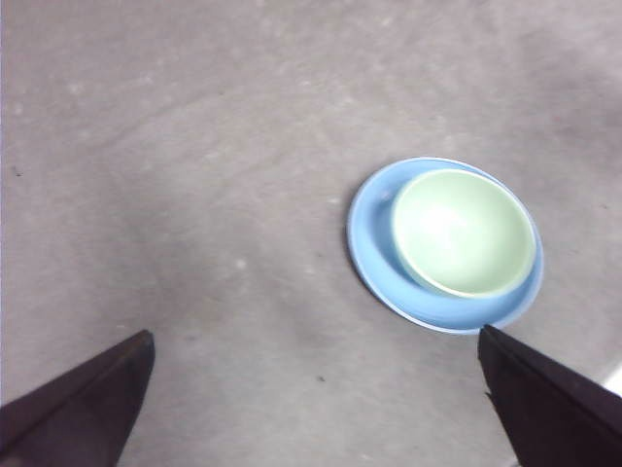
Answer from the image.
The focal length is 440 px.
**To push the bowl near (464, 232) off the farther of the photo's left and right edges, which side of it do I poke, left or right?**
Right.

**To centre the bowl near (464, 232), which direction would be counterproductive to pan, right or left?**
Left.

